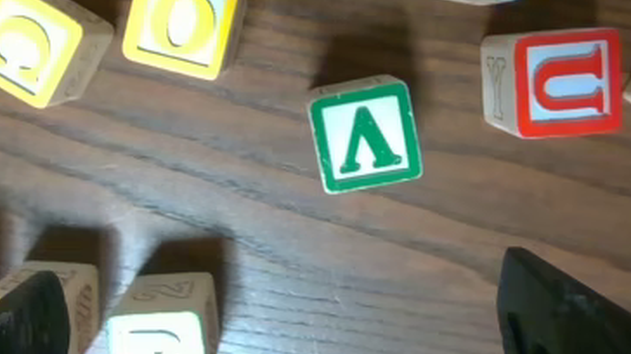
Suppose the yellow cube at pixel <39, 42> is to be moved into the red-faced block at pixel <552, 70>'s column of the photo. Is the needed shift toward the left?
No
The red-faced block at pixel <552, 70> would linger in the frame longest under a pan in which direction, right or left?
Right
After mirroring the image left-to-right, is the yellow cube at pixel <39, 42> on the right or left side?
Right
